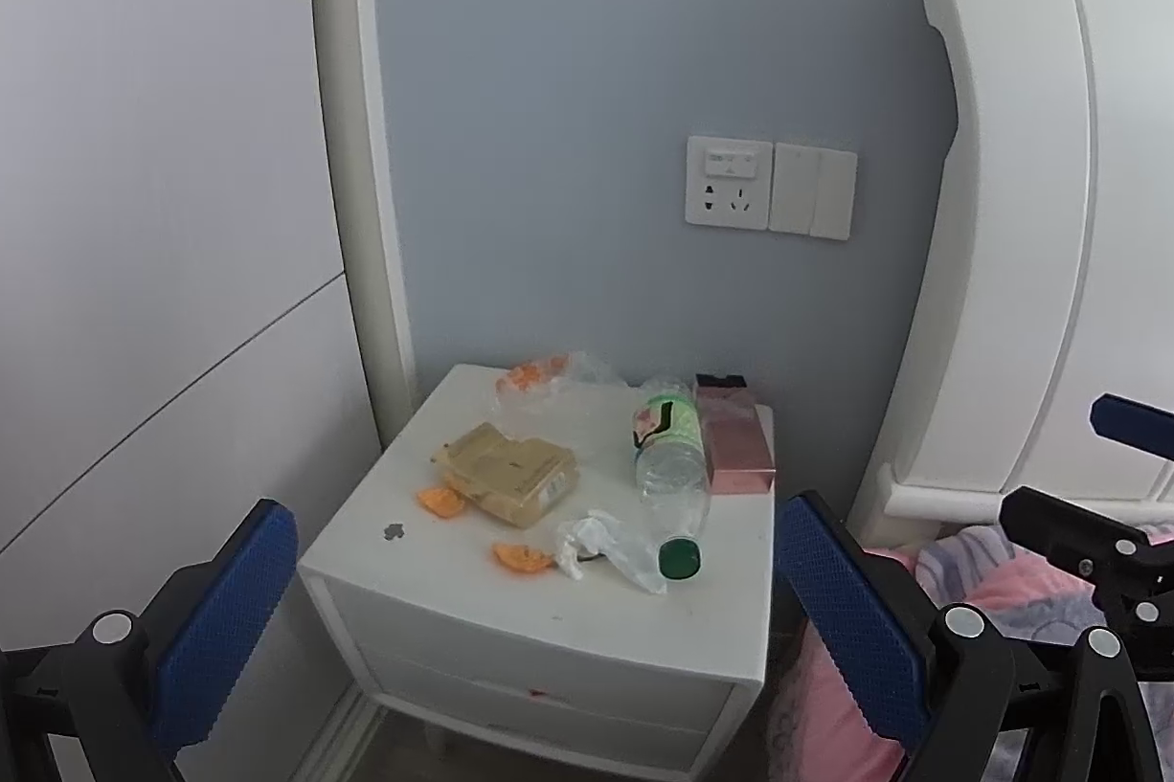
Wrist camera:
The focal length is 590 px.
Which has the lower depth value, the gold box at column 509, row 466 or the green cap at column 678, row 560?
The green cap
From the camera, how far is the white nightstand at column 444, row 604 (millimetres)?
415 millimetres
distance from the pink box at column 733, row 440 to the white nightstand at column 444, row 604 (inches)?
11.6 inches
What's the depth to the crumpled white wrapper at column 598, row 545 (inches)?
17.3 inches
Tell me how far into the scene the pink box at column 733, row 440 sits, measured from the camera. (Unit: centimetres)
52.4 centimetres
